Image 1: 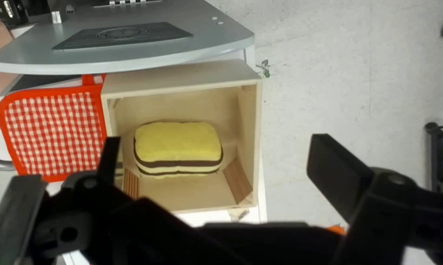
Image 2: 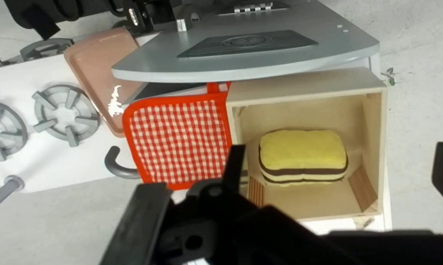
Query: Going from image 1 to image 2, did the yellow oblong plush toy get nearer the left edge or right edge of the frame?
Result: right edge
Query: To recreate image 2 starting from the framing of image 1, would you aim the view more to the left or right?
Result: left
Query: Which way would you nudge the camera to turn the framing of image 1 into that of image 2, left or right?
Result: left
